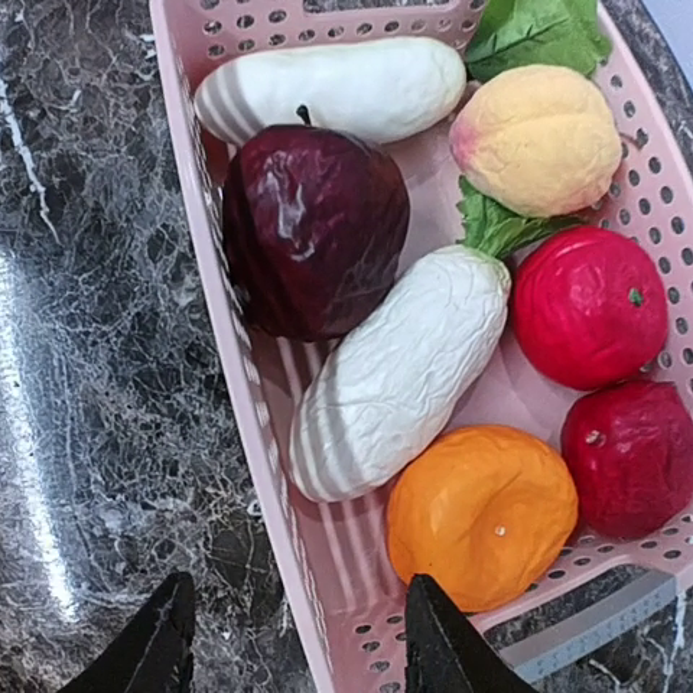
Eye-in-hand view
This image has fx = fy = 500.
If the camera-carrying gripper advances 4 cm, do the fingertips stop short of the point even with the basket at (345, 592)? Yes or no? Yes
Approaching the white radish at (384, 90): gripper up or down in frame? Up
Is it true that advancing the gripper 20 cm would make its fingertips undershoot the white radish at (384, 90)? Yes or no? No
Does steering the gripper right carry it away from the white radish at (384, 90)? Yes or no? No
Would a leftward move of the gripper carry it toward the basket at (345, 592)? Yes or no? No
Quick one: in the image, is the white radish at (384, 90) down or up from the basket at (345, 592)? Up
